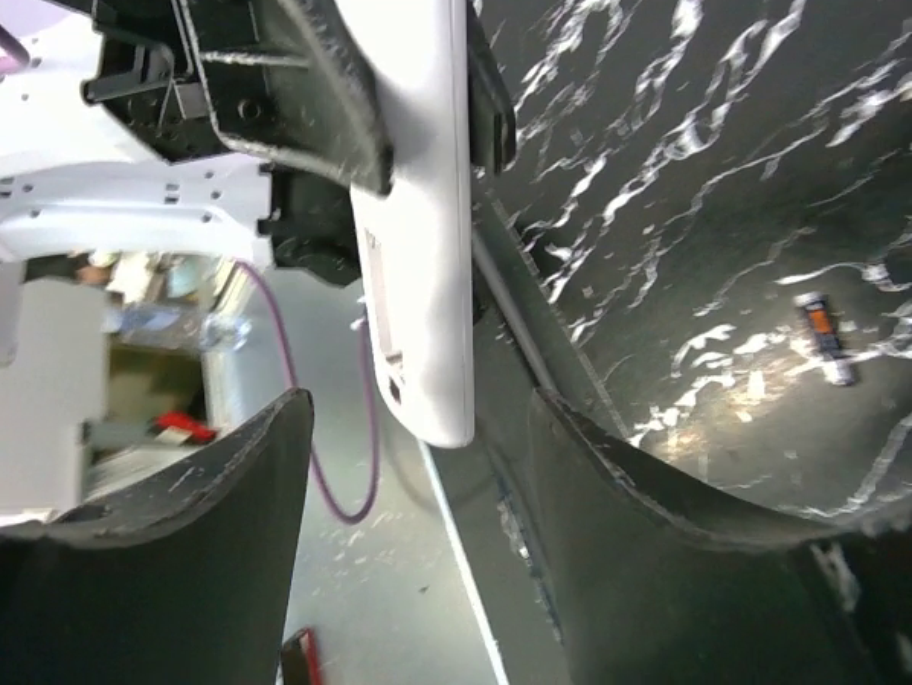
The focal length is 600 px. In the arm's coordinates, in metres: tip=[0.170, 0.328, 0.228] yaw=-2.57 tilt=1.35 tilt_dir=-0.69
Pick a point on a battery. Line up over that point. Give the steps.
Battery: at (812, 304)
Where the gripper would land: (808, 453)
Offset right in the image ≈ 0.017 m
Offset up in the image ≈ 0.067 m
Image right, in the arm's axes = (cos(yaw), sin(yaw)) = (cos(-2.57), sin(-2.57)) = (-0.841, -0.541)
Image up, in the arm's axes = (-sin(yaw), cos(yaw)) = (0.541, -0.841)
Move = offset right × image right + offset up × image up = 0.017 × (-0.841, -0.541) + 0.067 × (0.541, -0.841) = (0.022, -0.066) m
Target = tip + move = (0.170, 0.328) + (0.022, -0.066) = (0.192, 0.262) m
Length of the move = √(0.022² + (-0.066)²) = 0.070 m
Lined up before moving (within 0.02 m)? 0.070 ≥ 0.02, so no
